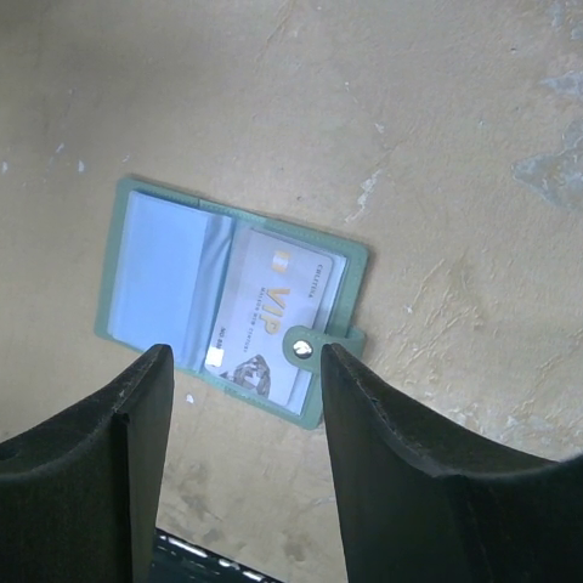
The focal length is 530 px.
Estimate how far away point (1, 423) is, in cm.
40.8
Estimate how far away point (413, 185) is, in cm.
25.3
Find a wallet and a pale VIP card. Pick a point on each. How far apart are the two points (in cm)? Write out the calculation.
Wallet: at (232, 284), depth ≈ 29.5 cm
Pale VIP card: at (278, 273), depth ≈ 28.2 cm
Offset in the image plane ≈ 2.6 cm
Depth offset = 29.5 − 28.2 = 1.3 cm
Total distance = √(offset in the image plane² + depth offset²) = √(2.6² + 1.3²) = 2.9 cm
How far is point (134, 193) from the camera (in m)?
0.310
